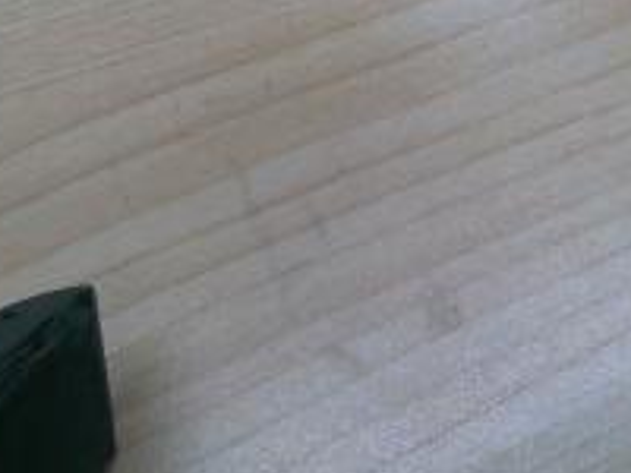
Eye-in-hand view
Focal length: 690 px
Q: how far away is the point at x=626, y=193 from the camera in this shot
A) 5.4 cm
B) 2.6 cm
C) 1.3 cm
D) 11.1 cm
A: D)
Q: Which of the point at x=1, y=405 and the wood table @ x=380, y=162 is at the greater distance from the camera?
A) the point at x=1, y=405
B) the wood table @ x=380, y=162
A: B)
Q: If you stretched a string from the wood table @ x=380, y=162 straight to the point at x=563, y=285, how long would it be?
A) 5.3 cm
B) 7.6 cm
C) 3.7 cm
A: C)
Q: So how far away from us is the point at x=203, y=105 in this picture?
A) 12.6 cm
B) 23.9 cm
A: A)
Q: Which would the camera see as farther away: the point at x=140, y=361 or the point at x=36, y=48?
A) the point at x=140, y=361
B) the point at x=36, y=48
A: B)
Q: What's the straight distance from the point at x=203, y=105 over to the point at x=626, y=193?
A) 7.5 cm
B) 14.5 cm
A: A)
